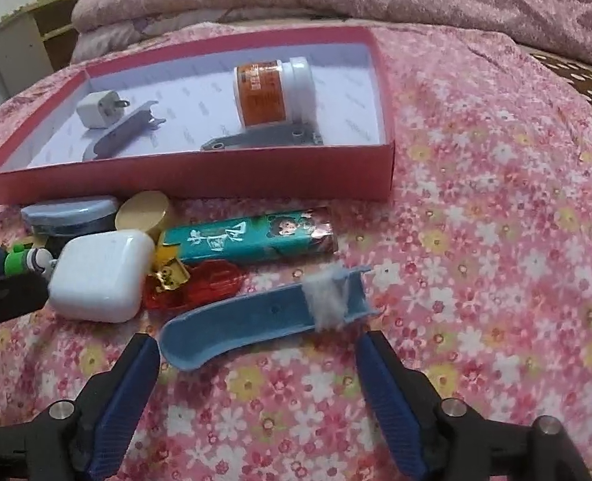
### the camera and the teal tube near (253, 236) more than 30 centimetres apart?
nope

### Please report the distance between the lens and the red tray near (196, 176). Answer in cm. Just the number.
16.1

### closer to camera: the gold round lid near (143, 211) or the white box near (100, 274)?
white box

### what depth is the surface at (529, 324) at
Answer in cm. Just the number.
11.5

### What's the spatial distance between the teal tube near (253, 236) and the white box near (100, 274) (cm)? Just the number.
6.7

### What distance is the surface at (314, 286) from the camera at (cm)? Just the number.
12.1

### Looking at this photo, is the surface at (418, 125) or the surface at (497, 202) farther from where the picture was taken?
surface at (418, 125)

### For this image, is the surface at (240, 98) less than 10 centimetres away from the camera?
nope

